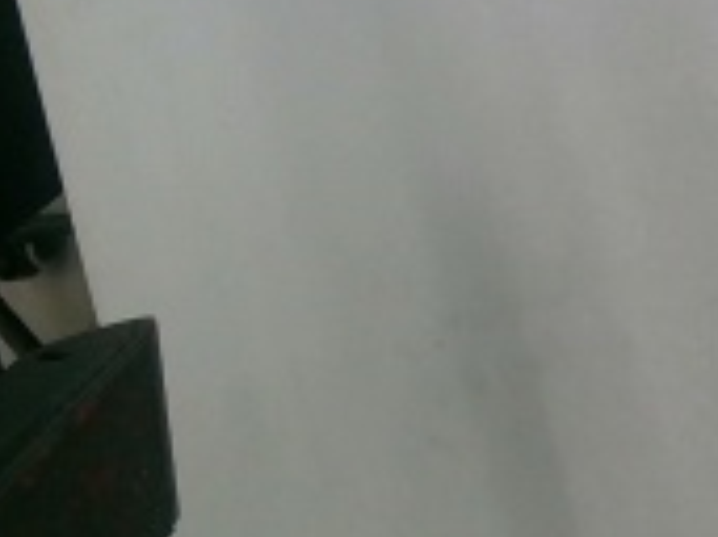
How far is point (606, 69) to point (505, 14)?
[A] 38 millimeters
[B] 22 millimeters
B
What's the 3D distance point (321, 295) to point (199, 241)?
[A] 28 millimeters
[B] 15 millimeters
A
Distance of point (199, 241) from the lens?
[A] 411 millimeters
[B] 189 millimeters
B
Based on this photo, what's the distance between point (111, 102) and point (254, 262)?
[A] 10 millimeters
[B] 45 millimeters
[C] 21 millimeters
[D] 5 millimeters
B
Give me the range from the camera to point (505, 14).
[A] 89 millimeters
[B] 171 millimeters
B
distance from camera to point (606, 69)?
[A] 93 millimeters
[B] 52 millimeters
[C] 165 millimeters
C
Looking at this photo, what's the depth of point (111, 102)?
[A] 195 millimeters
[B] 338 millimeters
A
